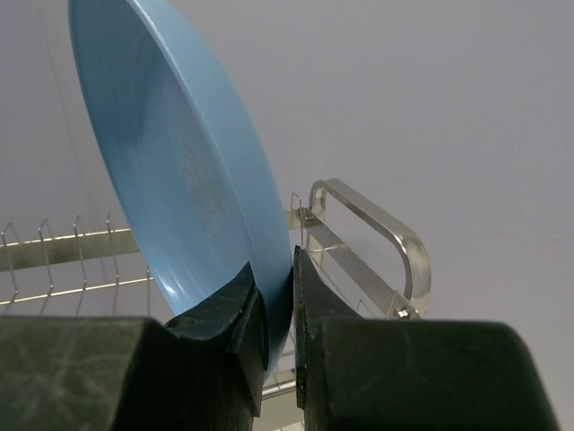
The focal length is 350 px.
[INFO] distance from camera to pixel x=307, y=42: 0.43 m.
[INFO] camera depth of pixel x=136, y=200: 0.24 m.
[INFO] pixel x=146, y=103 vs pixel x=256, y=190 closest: Pixel x=256, y=190.
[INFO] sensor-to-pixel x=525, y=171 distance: 0.43 m.
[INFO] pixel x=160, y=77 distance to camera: 0.17 m.
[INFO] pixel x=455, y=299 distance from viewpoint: 0.51 m.
